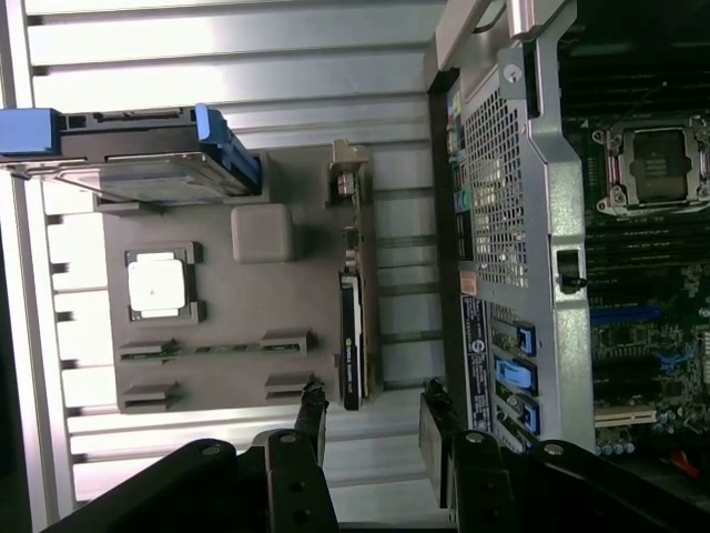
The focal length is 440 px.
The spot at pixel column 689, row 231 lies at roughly 34.9 cm from the camera.
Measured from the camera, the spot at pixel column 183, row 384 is 35.4 cm away.
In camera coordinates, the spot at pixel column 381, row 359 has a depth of 36.6 cm.
